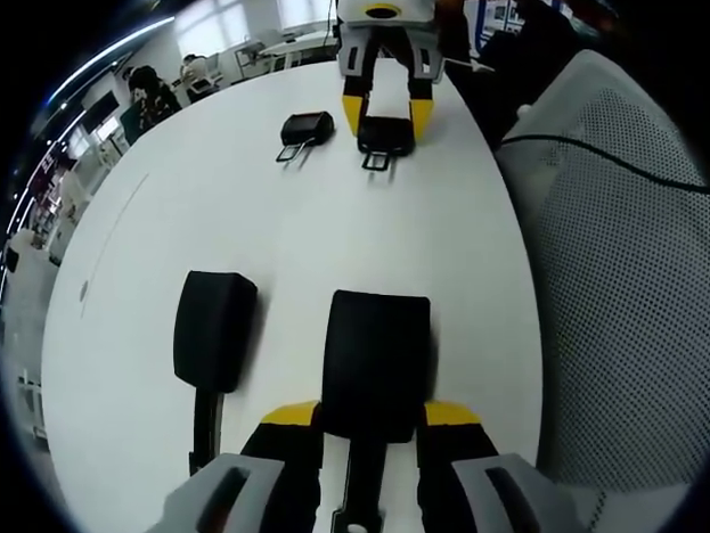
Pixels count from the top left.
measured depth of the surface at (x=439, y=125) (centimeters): 22
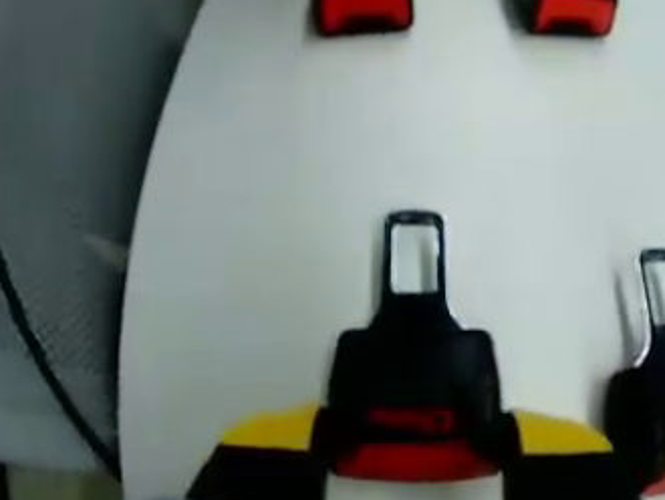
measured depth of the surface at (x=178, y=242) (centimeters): 17
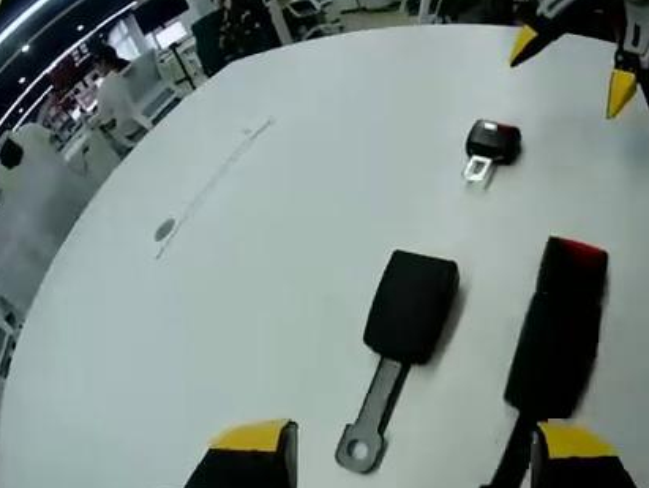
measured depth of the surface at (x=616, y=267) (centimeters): 19
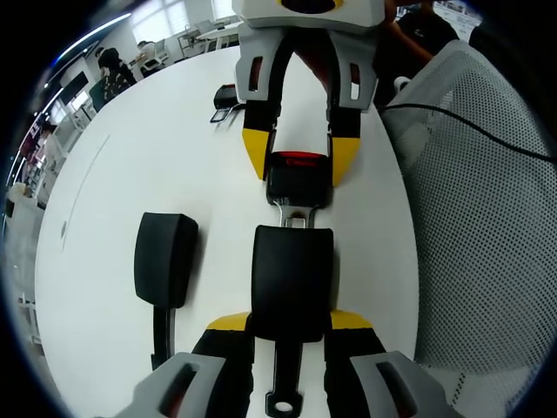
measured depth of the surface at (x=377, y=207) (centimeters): 15
